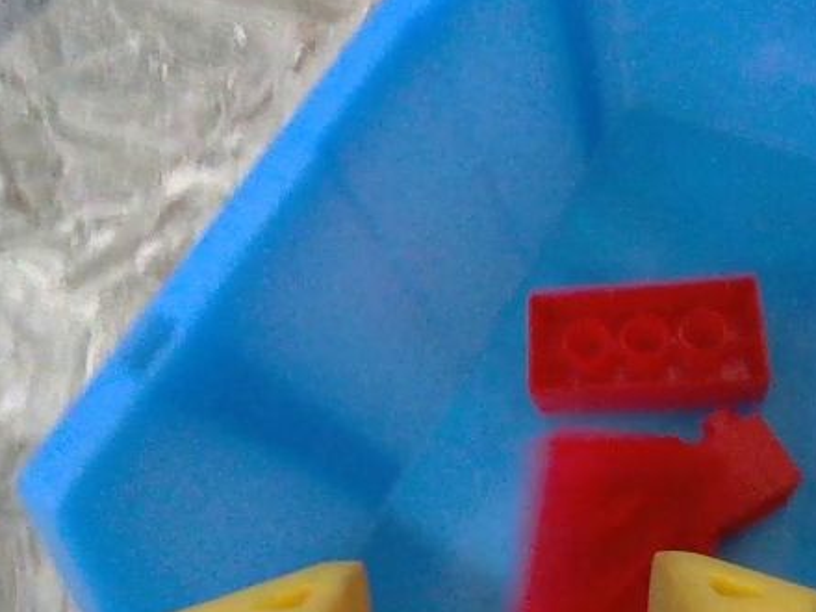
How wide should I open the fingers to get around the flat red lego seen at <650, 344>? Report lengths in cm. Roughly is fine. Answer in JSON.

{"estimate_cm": 4}

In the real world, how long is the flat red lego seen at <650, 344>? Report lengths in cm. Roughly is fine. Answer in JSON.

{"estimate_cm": 6}

